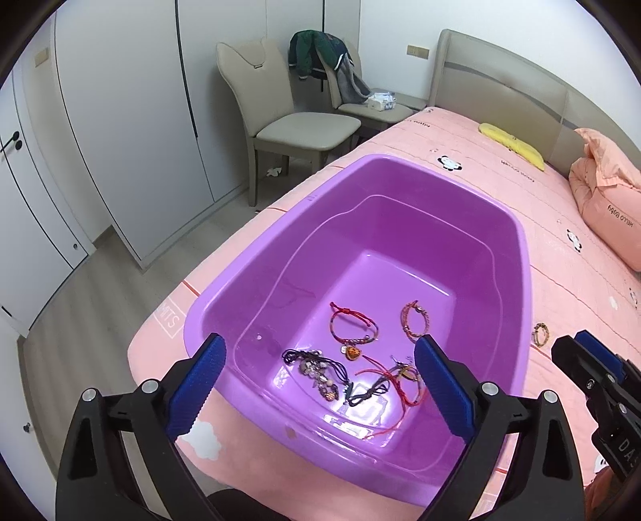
Work out how far the point at x=376, y=61 is from the camera's viewpoint. Answer in cm. Return JSON. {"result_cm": 142.0}
Distance from the point at x=383, y=394 to the point at x=321, y=379 in cm? Return JSON. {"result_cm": 8.7}
What is the true 3D distance from the point at x=478, y=272 to the point at x=293, y=118 in cm? Return JSON. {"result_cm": 106.3}
For this image, determine the depth of the point at x=452, y=422. Answer in cm. Return JSON. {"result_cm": 6.6}
Can you estimate how far the point at x=452, y=422 is from the point at x=376, y=61 in cm? Return JSON. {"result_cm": 222.7}
Ranking the point at x=478, y=272 and the point at x=253, y=186 by distance from the camera, which comes out farther? Return JSON. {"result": "point at x=253, y=186"}
